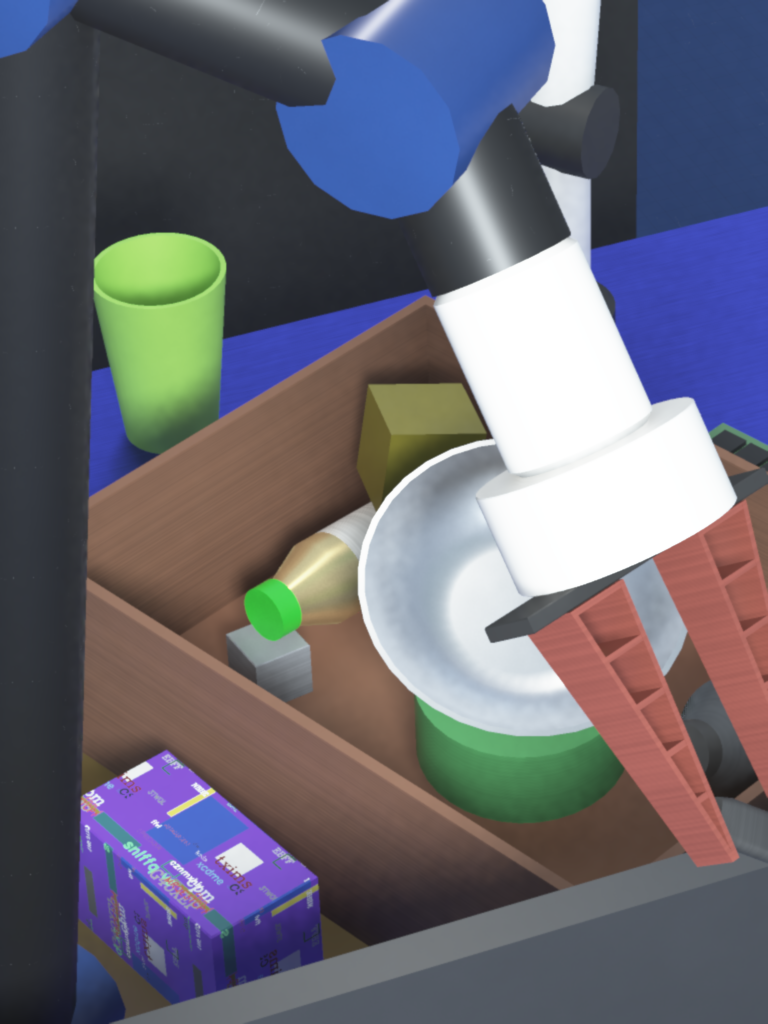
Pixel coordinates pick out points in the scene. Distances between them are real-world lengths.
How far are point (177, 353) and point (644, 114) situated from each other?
2126 mm

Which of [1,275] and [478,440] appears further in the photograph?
[478,440]

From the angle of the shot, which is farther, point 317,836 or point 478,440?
point 478,440

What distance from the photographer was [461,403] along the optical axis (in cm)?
182.6

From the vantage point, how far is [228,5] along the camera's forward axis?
3.650 feet

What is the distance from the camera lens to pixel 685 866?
137.4cm

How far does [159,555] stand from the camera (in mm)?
1822

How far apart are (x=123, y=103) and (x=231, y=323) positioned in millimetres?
205

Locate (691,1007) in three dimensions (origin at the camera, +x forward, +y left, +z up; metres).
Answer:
(1.404, -0.126, -0.203)

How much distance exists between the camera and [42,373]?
1209 mm

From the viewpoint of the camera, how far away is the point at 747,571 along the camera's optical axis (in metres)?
1.205

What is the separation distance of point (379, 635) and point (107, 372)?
45.4 cm

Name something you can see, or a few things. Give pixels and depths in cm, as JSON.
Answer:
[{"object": "cup", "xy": [163, 334], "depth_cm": 193.9}]

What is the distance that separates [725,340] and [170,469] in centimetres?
42.7

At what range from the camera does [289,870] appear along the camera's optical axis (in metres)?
1.609

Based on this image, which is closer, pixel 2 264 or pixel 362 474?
pixel 2 264

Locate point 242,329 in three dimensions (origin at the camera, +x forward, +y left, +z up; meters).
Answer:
(2.436, 0.100, 0.129)

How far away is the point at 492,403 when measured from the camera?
116.0 centimetres
